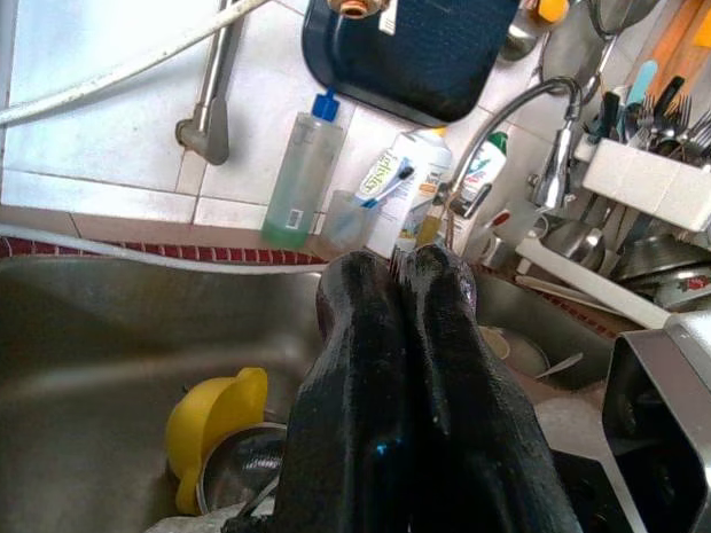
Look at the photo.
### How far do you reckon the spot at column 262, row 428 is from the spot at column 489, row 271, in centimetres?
Around 55.7 cm

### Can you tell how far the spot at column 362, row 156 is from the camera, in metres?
Around 0.693 m

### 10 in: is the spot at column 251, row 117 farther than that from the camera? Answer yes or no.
Yes

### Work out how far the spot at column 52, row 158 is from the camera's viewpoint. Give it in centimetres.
Around 44.3 cm

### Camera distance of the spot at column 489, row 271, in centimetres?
Around 87.4 cm

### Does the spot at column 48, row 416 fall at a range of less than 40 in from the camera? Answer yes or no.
Yes

